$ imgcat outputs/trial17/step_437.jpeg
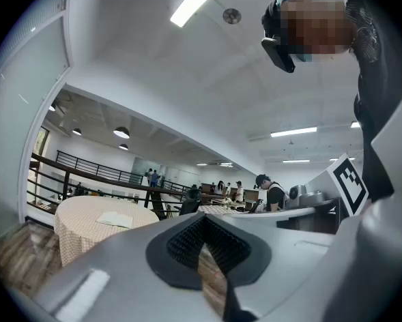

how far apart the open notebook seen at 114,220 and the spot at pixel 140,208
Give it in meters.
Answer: 0.53
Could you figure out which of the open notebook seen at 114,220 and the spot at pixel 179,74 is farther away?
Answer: spot at pixel 179,74
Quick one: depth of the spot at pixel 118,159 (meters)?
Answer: 6.19
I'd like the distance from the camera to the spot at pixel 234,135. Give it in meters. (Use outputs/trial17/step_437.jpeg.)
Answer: 3.84
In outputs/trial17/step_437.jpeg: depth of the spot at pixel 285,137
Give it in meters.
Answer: 3.75
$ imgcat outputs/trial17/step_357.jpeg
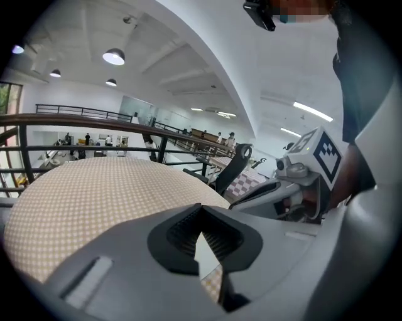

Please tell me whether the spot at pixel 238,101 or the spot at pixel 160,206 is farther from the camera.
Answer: spot at pixel 238,101
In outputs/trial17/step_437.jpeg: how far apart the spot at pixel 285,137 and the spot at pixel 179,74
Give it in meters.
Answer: 4.82
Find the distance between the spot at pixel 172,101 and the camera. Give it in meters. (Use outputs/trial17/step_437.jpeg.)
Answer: 2.17
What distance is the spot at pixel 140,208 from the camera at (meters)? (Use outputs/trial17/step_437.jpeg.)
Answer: 1.19
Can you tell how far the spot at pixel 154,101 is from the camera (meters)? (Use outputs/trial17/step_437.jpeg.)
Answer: 1.88
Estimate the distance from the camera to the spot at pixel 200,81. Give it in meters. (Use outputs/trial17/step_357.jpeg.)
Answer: 4.08
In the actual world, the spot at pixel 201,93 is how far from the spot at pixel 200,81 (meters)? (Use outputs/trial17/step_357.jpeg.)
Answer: 1.12
